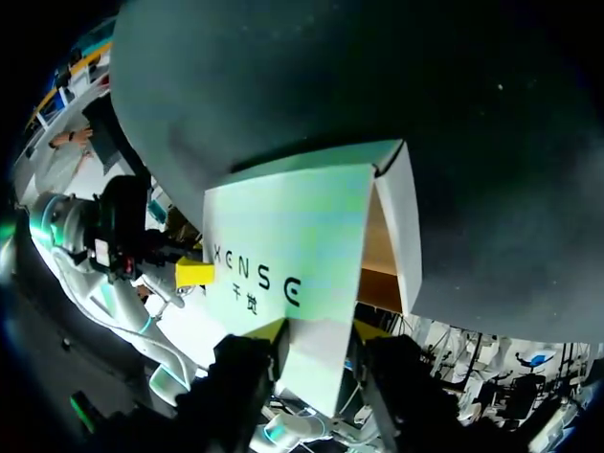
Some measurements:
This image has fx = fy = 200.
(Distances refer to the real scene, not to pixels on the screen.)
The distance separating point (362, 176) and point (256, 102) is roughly 0.103 m.
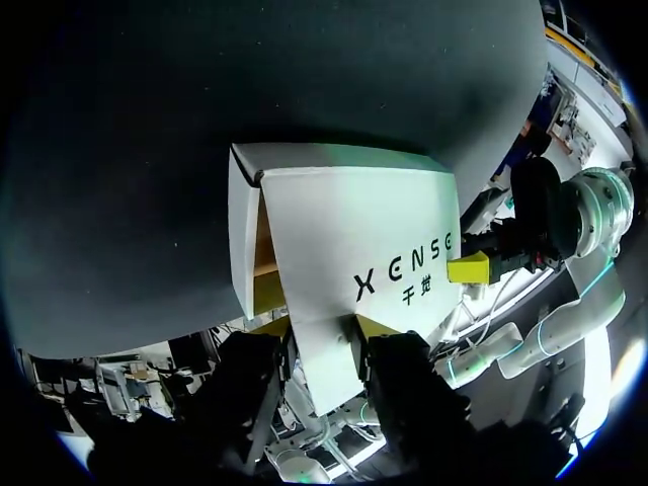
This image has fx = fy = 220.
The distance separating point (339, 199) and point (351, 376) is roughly 0.120 m.
